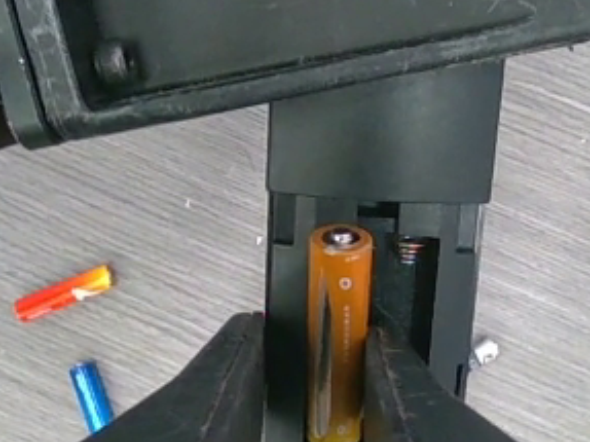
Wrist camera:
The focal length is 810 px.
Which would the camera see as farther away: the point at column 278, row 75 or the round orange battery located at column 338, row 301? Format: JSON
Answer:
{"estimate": "round orange battery located at column 338, row 301"}
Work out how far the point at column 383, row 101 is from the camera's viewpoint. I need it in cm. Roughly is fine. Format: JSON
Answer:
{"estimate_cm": 13}
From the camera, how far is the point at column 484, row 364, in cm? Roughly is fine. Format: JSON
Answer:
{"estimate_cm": 34}
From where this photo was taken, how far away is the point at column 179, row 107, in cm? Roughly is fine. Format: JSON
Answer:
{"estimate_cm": 11}
